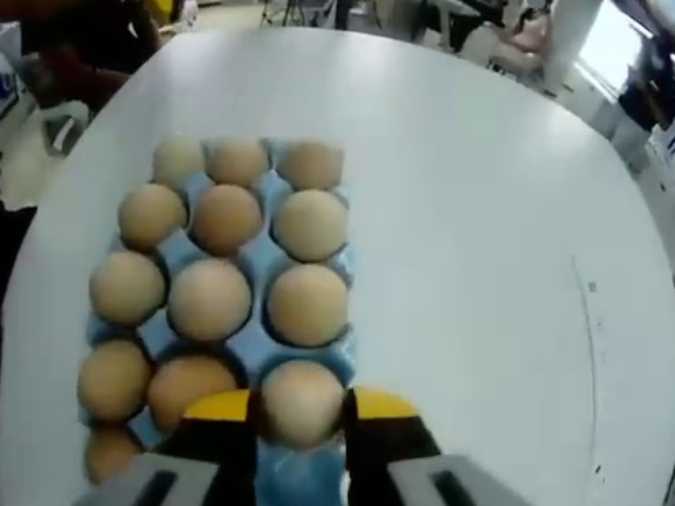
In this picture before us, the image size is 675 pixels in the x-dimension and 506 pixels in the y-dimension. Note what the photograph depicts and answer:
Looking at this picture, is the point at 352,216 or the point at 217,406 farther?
the point at 352,216

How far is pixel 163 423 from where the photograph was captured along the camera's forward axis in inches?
3.44

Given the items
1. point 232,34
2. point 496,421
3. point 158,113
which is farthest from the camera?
point 232,34

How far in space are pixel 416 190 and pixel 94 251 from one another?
0.846ft

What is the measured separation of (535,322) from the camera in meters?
0.185

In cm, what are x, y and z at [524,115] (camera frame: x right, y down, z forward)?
(32.8, -23.1, 37.0)

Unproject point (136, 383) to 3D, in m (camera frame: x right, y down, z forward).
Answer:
(-0.090, 0.060, 0.096)

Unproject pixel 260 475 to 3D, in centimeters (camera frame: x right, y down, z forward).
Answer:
(-3.1, 10.0, 9.5)

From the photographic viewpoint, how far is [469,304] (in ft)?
0.600

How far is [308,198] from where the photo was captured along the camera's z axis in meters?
0.145

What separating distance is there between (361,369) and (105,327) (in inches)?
5.63

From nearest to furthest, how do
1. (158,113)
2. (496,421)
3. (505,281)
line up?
(496,421) → (505,281) → (158,113)

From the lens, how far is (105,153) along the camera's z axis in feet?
0.659

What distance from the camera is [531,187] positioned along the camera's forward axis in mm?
266

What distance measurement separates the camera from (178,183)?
0.155 meters

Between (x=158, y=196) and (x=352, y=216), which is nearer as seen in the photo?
(x=158, y=196)

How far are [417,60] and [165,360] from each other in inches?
20.19

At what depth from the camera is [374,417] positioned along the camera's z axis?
0.084m

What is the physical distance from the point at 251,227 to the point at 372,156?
140 millimetres

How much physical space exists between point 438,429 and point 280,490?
97 mm

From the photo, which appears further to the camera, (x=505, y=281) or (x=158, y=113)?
(x=158, y=113)

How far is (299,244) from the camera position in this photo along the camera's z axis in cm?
14.0

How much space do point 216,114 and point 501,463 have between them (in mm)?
380
